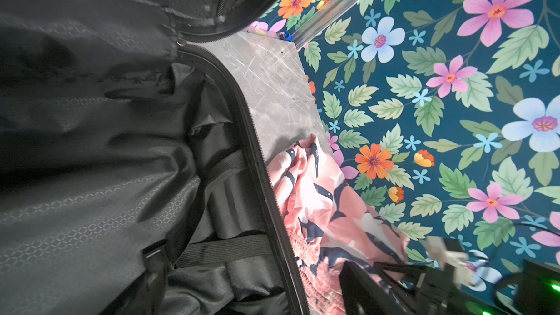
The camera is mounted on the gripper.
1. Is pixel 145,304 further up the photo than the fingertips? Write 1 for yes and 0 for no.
0
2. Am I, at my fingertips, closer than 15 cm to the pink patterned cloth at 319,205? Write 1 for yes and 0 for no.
0
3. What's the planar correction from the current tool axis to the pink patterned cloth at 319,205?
right by 11.7 cm; down by 17.1 cm
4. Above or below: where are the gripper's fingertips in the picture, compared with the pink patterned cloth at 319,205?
below
